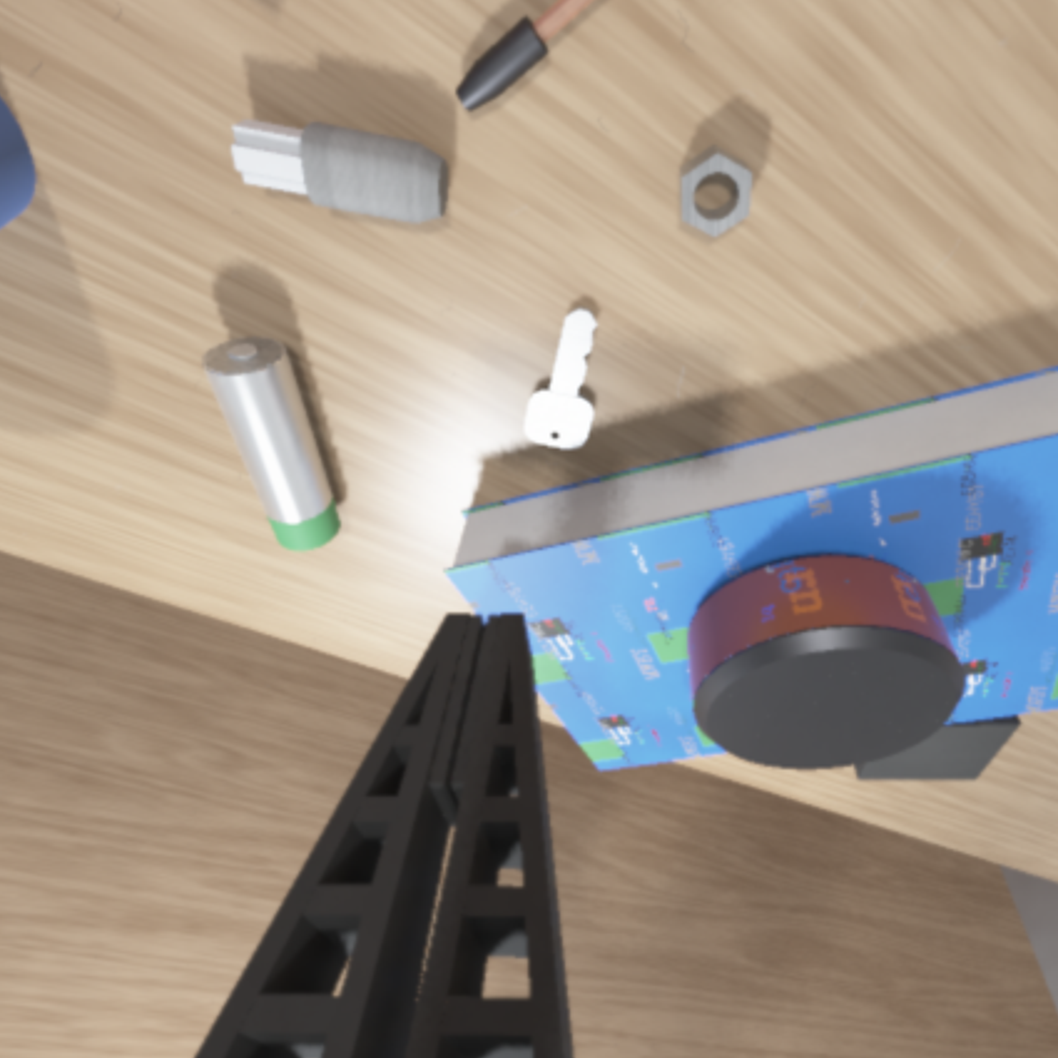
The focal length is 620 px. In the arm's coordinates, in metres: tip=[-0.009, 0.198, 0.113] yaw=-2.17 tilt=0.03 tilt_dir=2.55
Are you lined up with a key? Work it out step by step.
Key: at (563, 394)
Where the gripper would land: (541, 381)
Gap right in the image ≈ 0.007 m
Gap up in the image ≈ -0.004 m
Image right, in the arm's axes = (cos(yaw), sin(yaw)) = (cos(-2.17), sin(-2.17)) = (-0.564, -0.826)
Image up, in the arm's axes = (-sin(yaw), cos(yaw)) = (0.826, -0.564)
Move = gap right * image right + gap up * image up = 0.007 * (-0.564, -0.826) + (-0.004) * (0.826, -0.564) = (-0.007, -0.004) m
Target = tip + move = (-0.009, 0.198) + (-0.007, -0.004) = (-0.016, 0.194) m
Length of the move = sqrt((-0.007)^2 + (-0.004)^2) = 0.008 m
Lined up (within 0.02 m)? 0.008 < 0.02, so yes
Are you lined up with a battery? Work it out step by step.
Battery: at (275, 439)
Where the gripper would land: (541, 381)
Gap right in the image ≈ -0.077 m
Gap up in the image ≈ -0.006 m
Image right, in the arm's axes = (cos(yaw), sin(yaw)) = (cos(-2.17), sin(-2.17)) = (-0.564, -0.826)
Image up, in the arm's axes = (-sin(yaw), cos(yaw)) = (0.826, -0.564)
Move = gap right * image right + gap up * image up = -0.077 * (-0.564, -0.826) + (-0.006) * (0.826, -0.564) = (0.038, 0.067) m
Target = tip + move = (-0.009, 0.198) + (0.038, 0.067) = (0.029, 0.265) m
Length of the move = sqrt(0.038^2 + 0.067^2) = 0.077 m
Lined up (within 0.02 m)? 0.077 >= 0.02, so no
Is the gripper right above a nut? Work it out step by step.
Nut: at (723, 212)
Where the gripper would land: (541, 381)
Gap right in the image ≈ 0.051 m
Gap up in the image ≈ 0.049 m
Image right, in the arm's axes = (cos(yaw), sin(yaw)) = (cos(-2.17), sin(-2.17)) = (-0.564, -0.826)
Image up, in the arm's axes = (-sin(yaw), cos(yaw)) = (0.826, -0.564)
Move = gap right * image right + gap up * image up = 0.051 * (-0.564, -0.826) + 0.049 * (0.826, -0.564) = (0.012, -0.070) m
Target = tip + move = (-0.009, 0.198) + (0.012, -0.070) = (0.003, 0.128) m
Length of the move = sqrt(0.012^2 + (-0.070)^2) = 0.071 m
Lined up (within 0.02 m)? 0.071 >= 0.02, so no
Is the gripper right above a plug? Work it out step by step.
Plug: at (344, 168)
Where the gripper would land: (541, 381)
Gap right in the image ≈ -0.035 m
Gap up in the image ≈ 0.063 m
Image right, in the arm's axes = (cos(yaw), sin(yaw)) = (cos(-2.17), sin(-2.17)) = (-0.564, -0.826)
Image up, in the arm's axes = (-sin(yaw), cos(yaw)) = (0.826, -0.564)
Move = gap right * image right + gap up * image up = -0.035 * (-0.564, -0.826) + 0.063 * (0.826, -0.564) = (0.072, -0.007) m
Target = tip + move = (-0.009, 0.198) + (0.072, -0.007) = (0.063, 0.191) m
Length of the move = sqrt(0.072^2 + (-0.007)^2) = 0.072 m
Lined up (within 0.02 m)? 0.072 >= 0.02, so no
